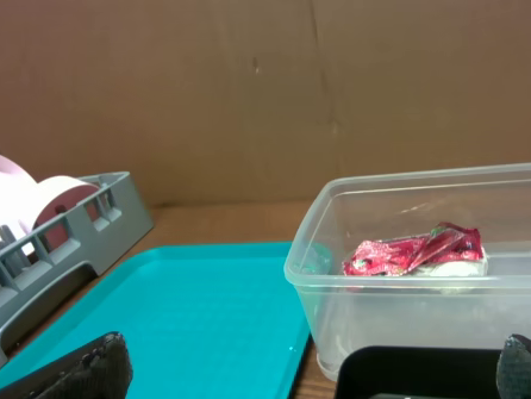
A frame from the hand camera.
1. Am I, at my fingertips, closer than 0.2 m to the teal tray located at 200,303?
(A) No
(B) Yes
A
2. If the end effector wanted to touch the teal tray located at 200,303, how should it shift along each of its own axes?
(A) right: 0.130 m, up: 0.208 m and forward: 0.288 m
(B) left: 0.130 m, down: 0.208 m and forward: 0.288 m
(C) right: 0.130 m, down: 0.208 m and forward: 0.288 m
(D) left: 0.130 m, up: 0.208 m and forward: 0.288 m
B
